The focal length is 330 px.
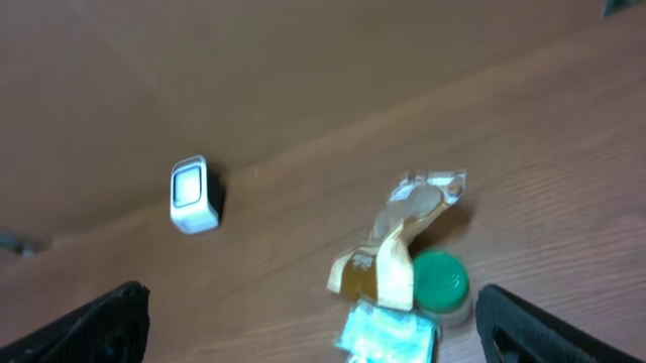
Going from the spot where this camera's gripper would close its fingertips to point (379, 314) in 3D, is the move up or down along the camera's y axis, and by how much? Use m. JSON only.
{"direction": "down", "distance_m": 0.137}

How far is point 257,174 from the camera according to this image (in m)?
0.724

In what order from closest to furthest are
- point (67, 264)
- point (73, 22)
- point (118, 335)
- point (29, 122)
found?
point (118, 335)
point (73, 22)
point (29, 122)
point (67, 264)

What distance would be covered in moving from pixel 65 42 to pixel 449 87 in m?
0.688

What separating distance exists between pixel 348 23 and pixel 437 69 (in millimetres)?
205

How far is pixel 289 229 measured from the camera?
599 mm

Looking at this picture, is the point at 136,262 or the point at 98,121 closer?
the point at 98,121

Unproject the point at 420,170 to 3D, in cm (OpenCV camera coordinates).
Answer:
(17.2, -1.6, 56.1)

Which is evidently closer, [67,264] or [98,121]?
[98,121]

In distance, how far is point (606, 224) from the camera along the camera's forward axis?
15.89 inches

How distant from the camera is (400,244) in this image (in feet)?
1.305

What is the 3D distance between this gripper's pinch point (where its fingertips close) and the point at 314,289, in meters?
0.435

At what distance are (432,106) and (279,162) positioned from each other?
33.7cm

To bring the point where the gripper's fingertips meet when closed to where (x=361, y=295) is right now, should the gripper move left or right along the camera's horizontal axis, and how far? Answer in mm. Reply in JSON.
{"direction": "right", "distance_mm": 53}

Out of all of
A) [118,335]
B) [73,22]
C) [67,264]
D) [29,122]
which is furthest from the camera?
[67,264]

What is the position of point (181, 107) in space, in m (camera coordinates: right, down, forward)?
(-0.274, -0.144, 0.644)

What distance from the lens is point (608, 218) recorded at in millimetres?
407

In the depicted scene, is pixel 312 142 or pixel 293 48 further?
pixel 312 142

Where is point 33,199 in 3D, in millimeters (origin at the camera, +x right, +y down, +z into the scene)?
(-710, 47, 803)

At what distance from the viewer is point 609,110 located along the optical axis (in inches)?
19.33

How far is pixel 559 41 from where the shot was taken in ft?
1.998

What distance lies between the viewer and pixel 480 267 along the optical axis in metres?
0.432

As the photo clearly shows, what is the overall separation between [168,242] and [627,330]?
74.8 cm

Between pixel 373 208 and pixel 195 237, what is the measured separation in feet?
1.249

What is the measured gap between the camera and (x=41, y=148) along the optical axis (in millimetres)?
687

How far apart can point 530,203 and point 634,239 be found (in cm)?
11.2

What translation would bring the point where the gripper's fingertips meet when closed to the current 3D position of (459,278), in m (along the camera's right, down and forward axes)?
(0.152, 0.073, 0.261)
